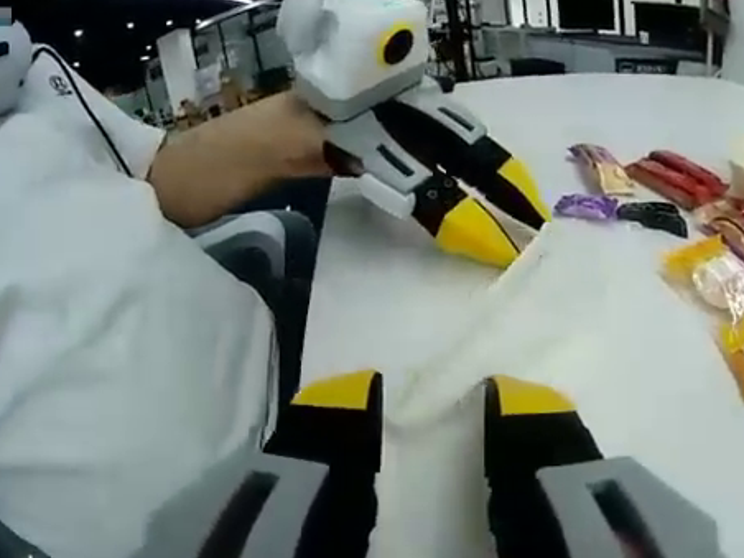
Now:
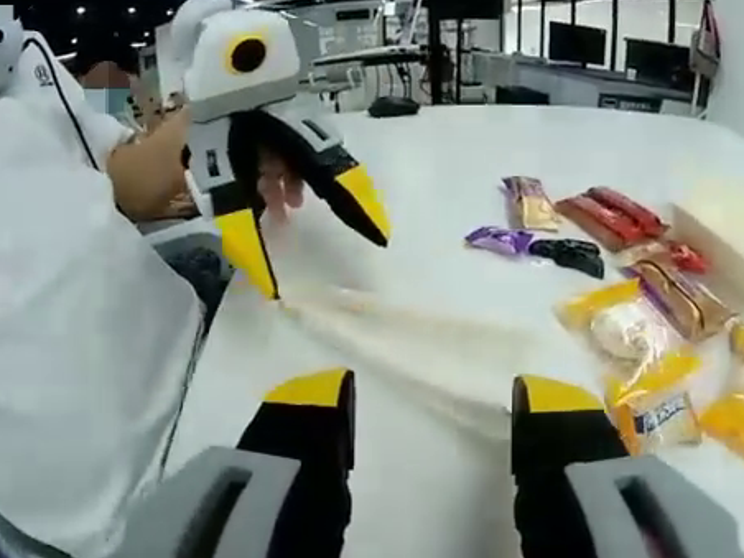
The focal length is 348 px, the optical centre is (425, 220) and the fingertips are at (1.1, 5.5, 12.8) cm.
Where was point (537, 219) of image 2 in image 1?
[614, 185]
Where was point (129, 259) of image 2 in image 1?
[186, 270]
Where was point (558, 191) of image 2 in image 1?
[622, 157]
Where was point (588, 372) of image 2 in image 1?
[695, 325]
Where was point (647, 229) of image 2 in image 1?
[713, 188]
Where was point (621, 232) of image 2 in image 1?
[692, 192]
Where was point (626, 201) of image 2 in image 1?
[686, 163]
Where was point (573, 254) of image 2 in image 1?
[657, 215]
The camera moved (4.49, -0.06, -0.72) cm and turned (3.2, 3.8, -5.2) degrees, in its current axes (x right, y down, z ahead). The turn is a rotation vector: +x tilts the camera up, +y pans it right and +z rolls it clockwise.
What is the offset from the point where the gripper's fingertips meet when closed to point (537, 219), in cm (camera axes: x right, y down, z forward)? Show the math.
Same point in image 1: (614, 185)
Lens distortion: too large to triangulate
Depth by eye ≈ 25.1 cm
Right of the camera ≈ 8.4 cm
Down from the camera ≈ -0.1 cm
From the fingertips = (right, down, depth) − fingertips = (8.4, -0.1, 25.1) − (1.1, 5.5, 12.8) = (7.3, -5.6, 12.3) cm
Between the fingers? no
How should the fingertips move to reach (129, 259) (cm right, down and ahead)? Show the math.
Same point in image 1: (186, 270)
Lens distortion: too large to triangulate
Depth by eye ≈ 19.8 cm
Right of the camera ≈ -23.4 cm
Down from the camera ≈ 3.0 cm
From the fingertips = (right, down, depth) − fingertips = (-23.4, 3.0, 19.8) − (1.1, 5.5, 12.8) = (-24.5, -2.5, 7.0) cm
Between the fingers? no
